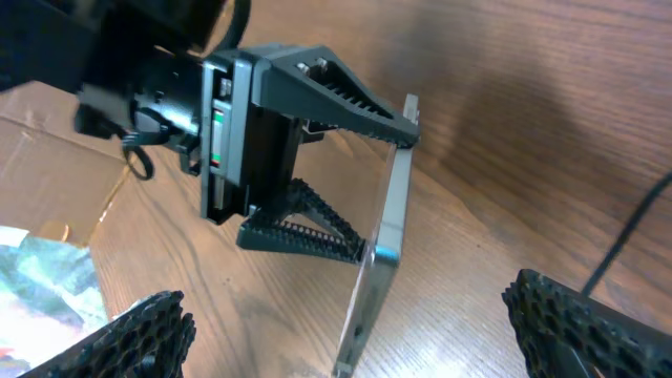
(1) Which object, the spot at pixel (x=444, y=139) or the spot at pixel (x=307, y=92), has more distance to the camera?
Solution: The spot at pixel (x=444, y=139).
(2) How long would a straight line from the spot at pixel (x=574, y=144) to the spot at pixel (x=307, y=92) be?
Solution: Roughly 0.217 meters.
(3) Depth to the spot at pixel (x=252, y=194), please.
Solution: Roughly 0.216 meters.
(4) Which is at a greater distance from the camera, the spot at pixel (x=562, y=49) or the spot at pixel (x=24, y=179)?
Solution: The spot at pixel (x=24, y=179).
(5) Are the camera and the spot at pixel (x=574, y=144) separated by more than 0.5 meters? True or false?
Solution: False.
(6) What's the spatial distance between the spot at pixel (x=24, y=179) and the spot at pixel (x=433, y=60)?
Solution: Roughly 0.744 meters.
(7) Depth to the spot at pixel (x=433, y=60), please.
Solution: Roughly 0.352 meters.
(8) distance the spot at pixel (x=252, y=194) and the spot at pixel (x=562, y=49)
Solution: Roughly 0.274 meters.
